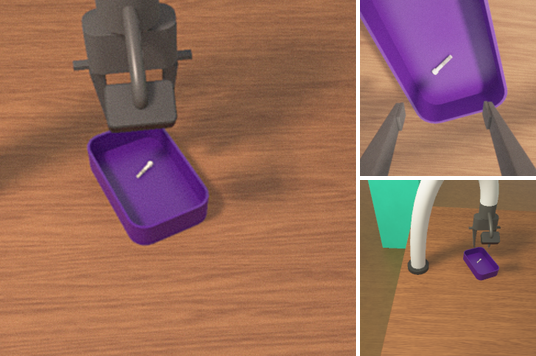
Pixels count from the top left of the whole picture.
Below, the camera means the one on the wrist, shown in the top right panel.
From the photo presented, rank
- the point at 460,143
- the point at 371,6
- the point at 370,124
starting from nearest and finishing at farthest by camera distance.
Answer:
1. the point at 371,6
2. the point at 370,124
3. the point at 460,143

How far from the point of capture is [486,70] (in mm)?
212

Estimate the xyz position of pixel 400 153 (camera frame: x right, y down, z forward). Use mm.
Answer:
(-77, 105, 295)

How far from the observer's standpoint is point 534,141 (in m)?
0.28

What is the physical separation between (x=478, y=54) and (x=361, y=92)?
6.05 inches

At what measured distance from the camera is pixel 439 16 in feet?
0.59

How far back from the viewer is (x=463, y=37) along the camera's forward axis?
19.1 centimetres

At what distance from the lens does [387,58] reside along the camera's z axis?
0.17 metres

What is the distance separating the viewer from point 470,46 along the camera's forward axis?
19.6 cm

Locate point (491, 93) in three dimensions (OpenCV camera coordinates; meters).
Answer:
(0.052, 0.006, 0.218)

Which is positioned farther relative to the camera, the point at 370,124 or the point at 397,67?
the point at 370,124

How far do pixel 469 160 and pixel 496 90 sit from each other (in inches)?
5.89

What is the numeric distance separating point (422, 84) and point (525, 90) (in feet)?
0.42

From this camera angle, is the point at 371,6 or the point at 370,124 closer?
the point at 371,6

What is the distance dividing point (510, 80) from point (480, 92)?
0.04 metres

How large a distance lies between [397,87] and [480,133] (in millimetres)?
138

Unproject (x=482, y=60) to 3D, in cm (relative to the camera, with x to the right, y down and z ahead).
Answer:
(3.9, -3.1, 20.5)

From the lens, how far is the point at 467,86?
0.22 meters

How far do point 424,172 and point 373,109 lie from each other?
6.05 inches

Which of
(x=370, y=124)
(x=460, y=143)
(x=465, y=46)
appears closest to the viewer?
(x=465, y=46)

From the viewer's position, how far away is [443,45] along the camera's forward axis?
0.643ft

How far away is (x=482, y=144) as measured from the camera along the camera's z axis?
28.4 cm
